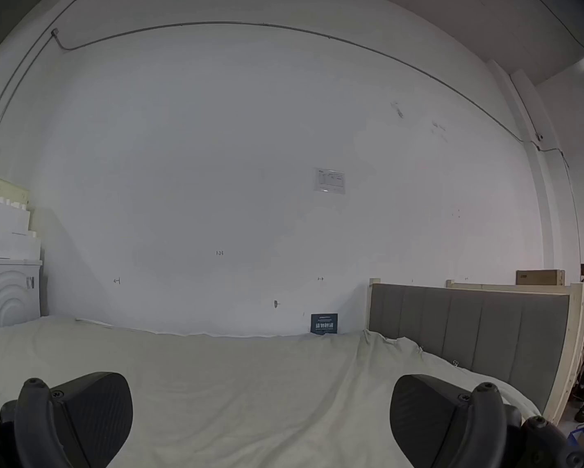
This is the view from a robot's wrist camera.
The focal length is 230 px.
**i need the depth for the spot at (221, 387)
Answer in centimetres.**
55.1

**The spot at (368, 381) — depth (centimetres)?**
61.5

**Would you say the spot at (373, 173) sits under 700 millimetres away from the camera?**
no

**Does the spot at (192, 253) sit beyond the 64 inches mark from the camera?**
no

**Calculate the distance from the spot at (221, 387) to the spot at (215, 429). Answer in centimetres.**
20.0

